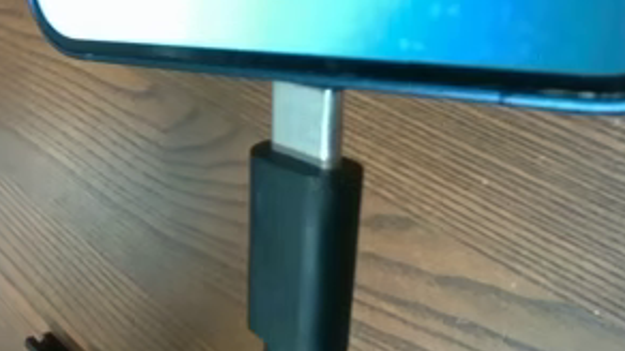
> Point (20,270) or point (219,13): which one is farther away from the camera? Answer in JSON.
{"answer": "point (20,270)"}
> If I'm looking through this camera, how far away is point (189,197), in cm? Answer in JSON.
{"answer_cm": 39}
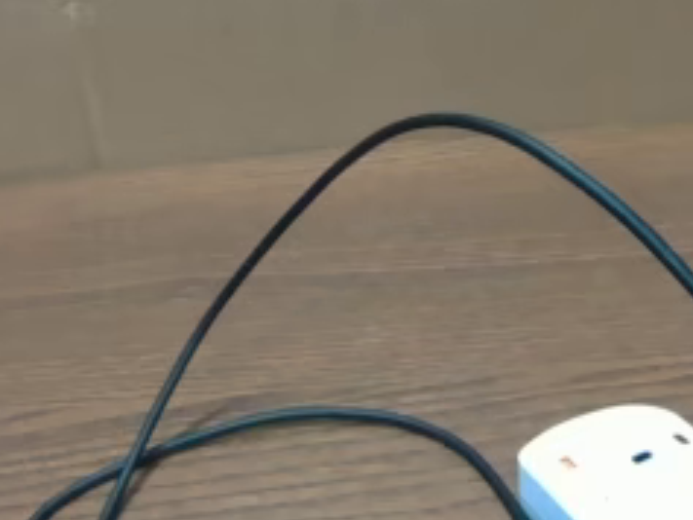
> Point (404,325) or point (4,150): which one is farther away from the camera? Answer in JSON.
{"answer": "point (4,150)"}
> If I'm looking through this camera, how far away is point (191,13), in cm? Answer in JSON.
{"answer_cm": 60}
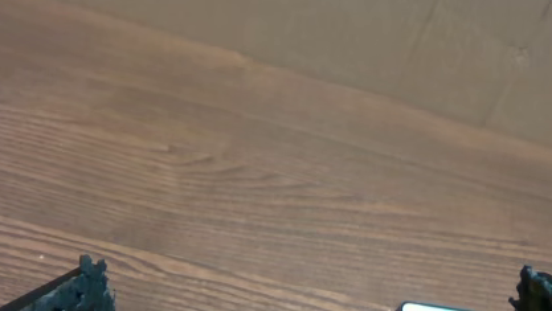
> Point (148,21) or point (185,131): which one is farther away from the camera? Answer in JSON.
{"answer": "point (148,21)"}
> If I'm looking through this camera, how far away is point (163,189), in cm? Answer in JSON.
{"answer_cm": 36}
